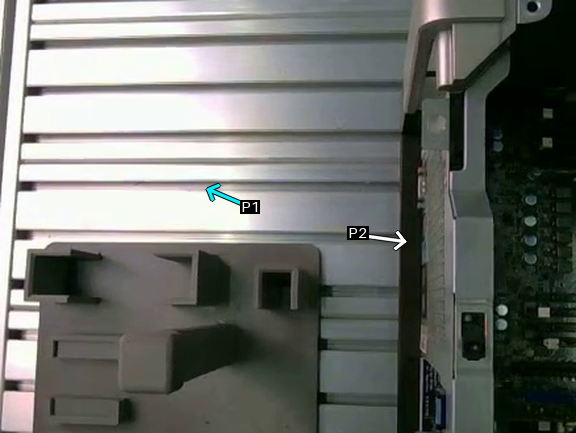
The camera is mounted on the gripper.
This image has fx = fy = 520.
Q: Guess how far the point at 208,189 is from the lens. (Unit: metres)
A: 0.417m.
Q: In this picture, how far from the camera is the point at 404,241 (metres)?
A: 0.365m.
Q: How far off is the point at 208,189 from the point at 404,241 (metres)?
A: 0.158m.
